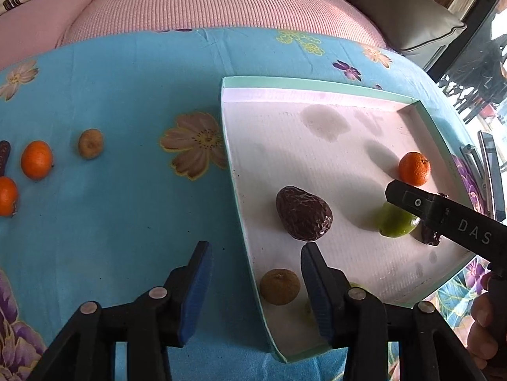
Prompt: Ignore everything else; how wide is the dark wrinkled fruit @ 306,216 in cm? Just the number.
Response: 4.3

Prompt: between the smooth green round fruit @ 395,223 and the blue cloth @ 103,230 which is further from camera
Response: smooth green round fruit

Prompt: Along the viewing direction, how far away is the dark wrinkled fruit @ 306,216 in cm? Just the number.
Response: 16.2

